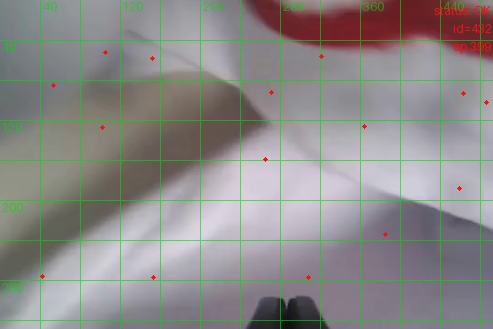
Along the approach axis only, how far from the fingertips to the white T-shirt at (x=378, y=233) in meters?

0.055 m

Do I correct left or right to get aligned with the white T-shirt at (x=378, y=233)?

Right

